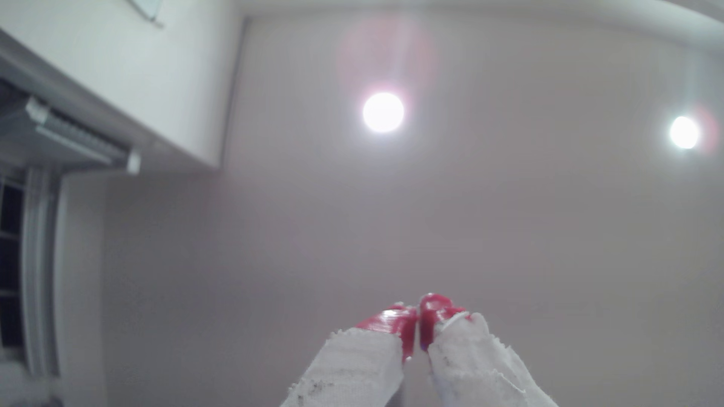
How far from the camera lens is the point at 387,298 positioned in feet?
2.83

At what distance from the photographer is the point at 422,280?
0.86 metres
